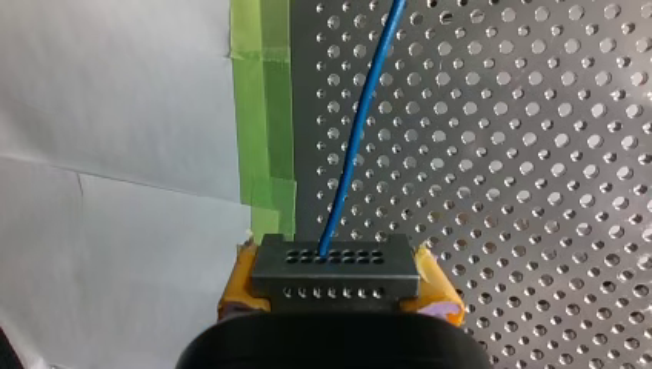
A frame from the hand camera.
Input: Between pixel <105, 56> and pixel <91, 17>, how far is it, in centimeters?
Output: Close to 3.4 centimeters.
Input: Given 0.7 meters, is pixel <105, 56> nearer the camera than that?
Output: Yes.
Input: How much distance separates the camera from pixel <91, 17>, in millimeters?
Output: The camera is 406 millimeters from pixel <91, 17>.
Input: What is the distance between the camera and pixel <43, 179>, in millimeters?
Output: 472 millimeters.
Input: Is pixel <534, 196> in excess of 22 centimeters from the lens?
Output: Yes.
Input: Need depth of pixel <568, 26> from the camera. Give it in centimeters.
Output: Somewhere near 29.6 centimeters.
